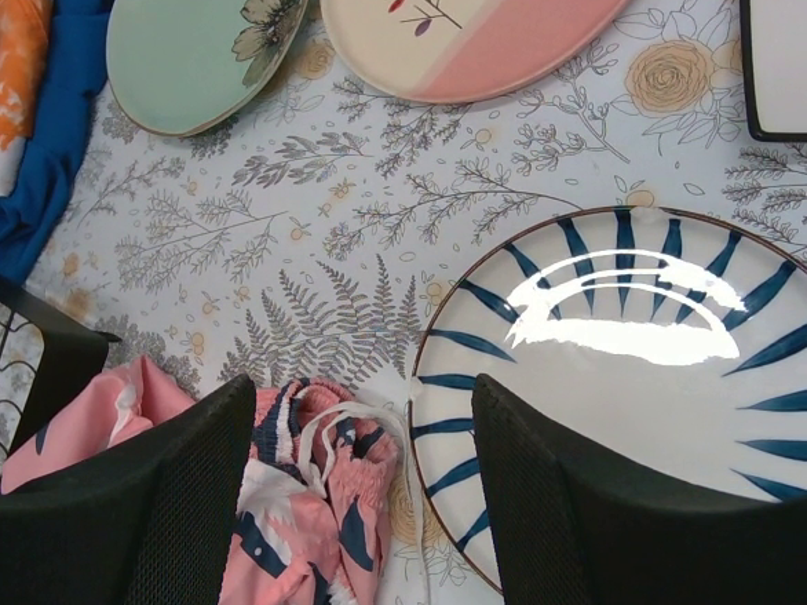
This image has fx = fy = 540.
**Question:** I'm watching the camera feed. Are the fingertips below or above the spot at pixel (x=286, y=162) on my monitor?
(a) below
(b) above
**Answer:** a

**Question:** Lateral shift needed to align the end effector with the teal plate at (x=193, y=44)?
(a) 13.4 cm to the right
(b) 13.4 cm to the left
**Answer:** b

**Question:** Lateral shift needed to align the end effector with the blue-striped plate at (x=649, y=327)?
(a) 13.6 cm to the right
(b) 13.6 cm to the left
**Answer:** a

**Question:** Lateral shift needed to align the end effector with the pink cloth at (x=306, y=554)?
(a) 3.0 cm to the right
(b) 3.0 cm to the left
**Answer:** b

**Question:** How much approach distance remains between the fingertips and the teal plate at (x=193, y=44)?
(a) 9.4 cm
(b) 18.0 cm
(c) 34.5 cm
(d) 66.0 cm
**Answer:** c

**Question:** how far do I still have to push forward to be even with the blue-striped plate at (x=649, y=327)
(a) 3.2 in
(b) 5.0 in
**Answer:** a

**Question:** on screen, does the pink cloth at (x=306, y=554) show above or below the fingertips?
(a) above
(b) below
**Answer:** b

